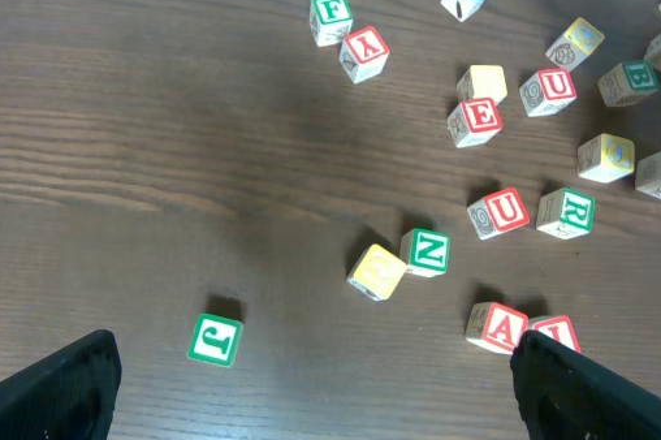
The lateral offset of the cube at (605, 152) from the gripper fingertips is 24.6 cm right.
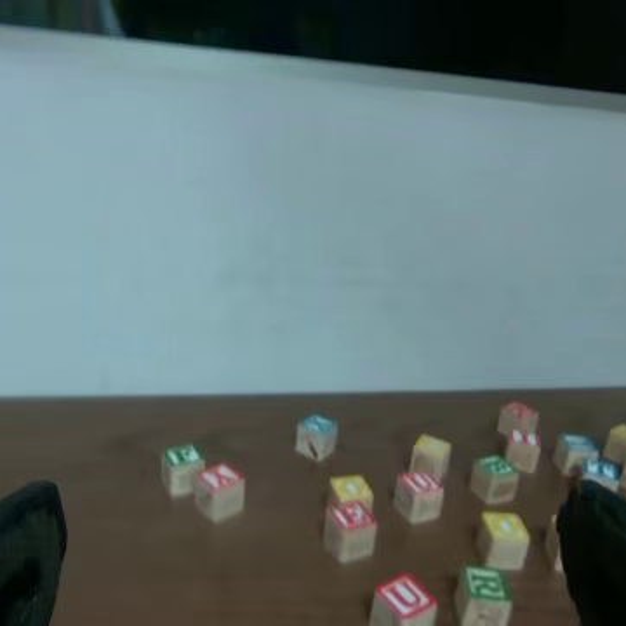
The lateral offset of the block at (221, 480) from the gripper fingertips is 7.1 cm left.
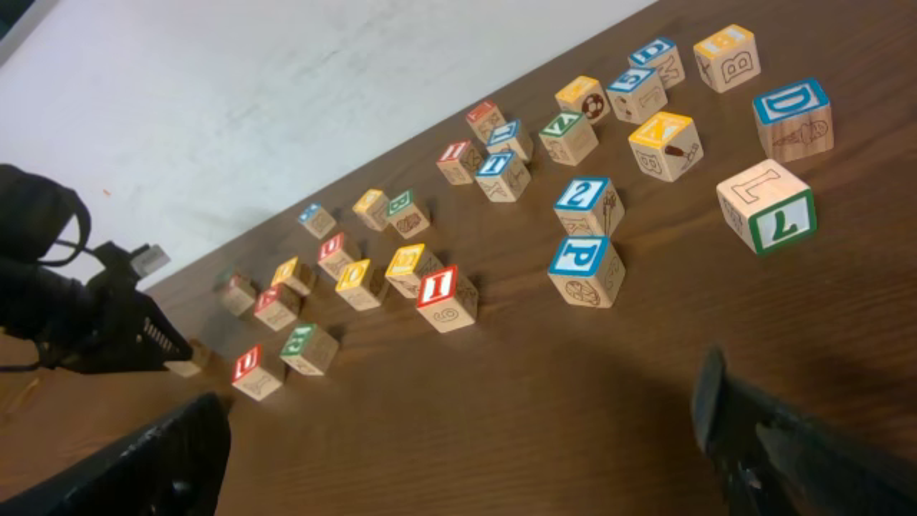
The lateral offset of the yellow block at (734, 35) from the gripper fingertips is 19.6 cm right.
